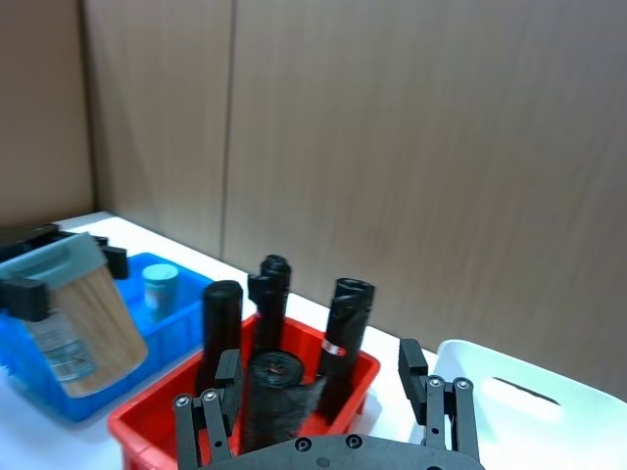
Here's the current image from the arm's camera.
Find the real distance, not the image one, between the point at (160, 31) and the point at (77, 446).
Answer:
Roughly 67.0 centimeters.
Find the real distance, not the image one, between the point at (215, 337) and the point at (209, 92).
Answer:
Roughly 48.0 centimeters.
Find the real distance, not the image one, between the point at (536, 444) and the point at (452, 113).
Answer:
Roughly 40.5 centimeters.
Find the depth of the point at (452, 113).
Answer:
Roughly 50.1 centimeters.
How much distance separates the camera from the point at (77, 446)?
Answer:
Roughly 38.2 centimeters.
